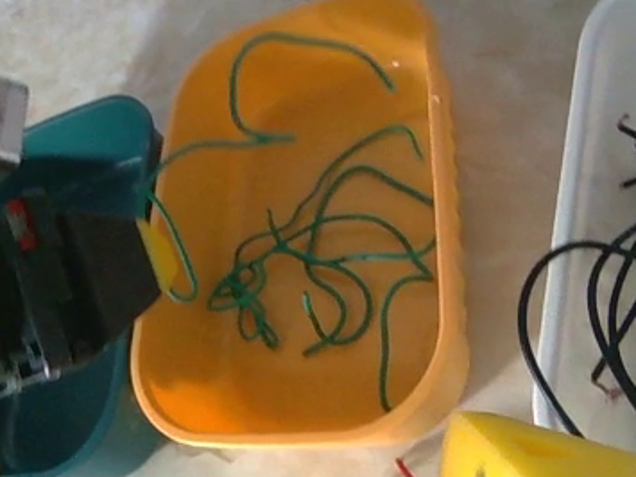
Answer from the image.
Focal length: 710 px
Input: Can you tell me whether moving the gripper 55 cm forward would bring its fingertips beyond the teal bin at (x=76, y=425)? Write 1 for yes and 0 for no.
Output: 1
Input: From the camera's view, does the orange plastic tub at (x=210, y=388) sit to the right or to the left of the teal bin at (x=76, y=425)?
Output: right
